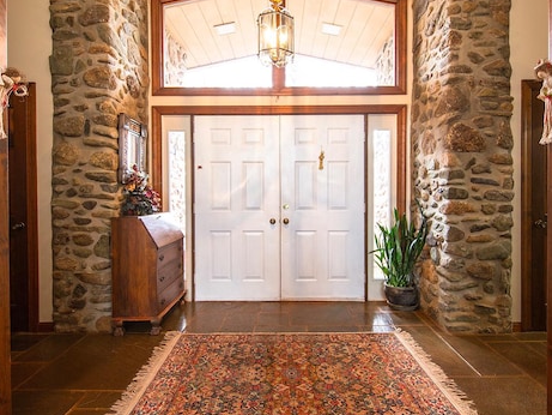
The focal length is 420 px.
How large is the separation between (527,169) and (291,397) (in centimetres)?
251

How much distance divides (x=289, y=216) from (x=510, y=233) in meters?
1.93

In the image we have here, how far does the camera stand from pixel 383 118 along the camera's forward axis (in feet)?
13.5

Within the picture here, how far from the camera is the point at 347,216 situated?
4135mm

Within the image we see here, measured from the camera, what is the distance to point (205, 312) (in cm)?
381

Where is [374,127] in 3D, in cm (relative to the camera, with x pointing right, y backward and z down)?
(97, -413, -79)

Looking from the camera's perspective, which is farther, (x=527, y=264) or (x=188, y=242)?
(x=188, y=242)

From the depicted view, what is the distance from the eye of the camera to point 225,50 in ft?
14.0

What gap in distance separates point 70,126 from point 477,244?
3.27 meters

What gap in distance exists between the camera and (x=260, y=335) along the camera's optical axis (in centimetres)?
318

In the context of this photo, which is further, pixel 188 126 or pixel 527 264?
pixel 188 126

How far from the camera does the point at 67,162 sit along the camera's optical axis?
10.6ft

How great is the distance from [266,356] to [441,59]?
266 cm

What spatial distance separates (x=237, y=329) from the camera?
10.9ft

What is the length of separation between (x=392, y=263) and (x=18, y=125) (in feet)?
11.0

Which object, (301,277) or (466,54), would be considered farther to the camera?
(301,277)

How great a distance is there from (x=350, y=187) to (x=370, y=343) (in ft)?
5.39

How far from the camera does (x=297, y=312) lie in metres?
3.80

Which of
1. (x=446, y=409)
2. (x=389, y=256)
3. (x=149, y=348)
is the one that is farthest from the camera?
(x=389, y=256)

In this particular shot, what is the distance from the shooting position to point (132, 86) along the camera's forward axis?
366 cm

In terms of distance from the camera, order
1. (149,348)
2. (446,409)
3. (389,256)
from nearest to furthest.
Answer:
(446,409), (149,348), (389,256)

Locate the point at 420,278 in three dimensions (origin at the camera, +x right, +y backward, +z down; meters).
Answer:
(1.34, -3.84, 0.66)

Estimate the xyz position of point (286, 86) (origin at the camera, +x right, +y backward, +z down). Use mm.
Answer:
(107, -4124, -1186)
